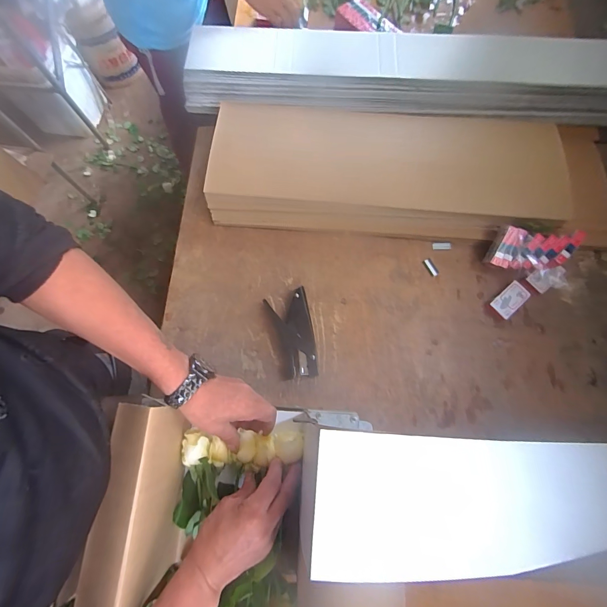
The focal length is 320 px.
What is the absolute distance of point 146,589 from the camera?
363mm

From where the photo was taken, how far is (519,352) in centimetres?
54.8

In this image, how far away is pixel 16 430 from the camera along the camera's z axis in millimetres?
247

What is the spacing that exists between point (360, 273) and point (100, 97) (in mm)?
1613

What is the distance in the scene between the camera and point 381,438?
0.309 meters

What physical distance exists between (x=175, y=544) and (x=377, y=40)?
37.51 inches

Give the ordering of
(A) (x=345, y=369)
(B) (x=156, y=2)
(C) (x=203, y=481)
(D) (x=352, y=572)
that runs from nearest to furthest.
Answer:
1. (D) (x=352, y=572)
2. (C) (x=203, y=481)
3. (A) (x=345, y=369)
4. (B) (x=156, y=2)

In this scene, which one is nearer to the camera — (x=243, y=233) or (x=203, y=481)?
(x=203, y=481)

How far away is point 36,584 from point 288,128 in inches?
28.14

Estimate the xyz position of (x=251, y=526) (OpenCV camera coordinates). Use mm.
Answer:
(-58, 250, 358)

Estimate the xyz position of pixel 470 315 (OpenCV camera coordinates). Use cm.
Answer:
(29.5, 2.2, 56.5)

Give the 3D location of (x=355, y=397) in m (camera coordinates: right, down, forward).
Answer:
(0.085, 0.155, 0.525)

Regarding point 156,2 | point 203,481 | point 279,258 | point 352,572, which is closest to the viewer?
point 352,572

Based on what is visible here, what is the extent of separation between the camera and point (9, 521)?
0.234 m

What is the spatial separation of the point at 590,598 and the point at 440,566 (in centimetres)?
35.8

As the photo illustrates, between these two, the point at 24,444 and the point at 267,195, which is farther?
the point at 267,195

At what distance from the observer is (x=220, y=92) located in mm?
642

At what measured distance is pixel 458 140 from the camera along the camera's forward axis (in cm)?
59.9

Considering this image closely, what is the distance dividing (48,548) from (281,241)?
1.629 ft

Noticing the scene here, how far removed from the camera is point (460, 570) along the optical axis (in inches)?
11.58

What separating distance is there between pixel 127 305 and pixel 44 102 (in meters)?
1.590

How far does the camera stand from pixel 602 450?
1.401 ft

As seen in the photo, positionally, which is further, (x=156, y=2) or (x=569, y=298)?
(x=156, y=2)
